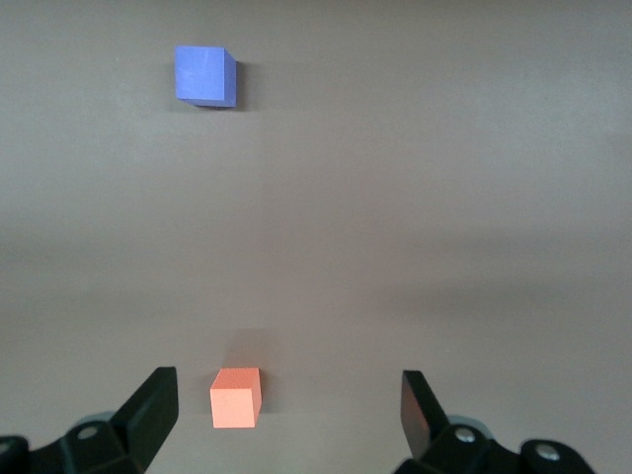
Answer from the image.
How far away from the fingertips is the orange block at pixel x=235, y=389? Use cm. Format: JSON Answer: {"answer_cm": 42.3}
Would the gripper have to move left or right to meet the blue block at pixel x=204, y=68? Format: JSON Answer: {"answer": "left"}
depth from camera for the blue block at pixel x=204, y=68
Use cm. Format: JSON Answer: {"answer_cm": 45.5}
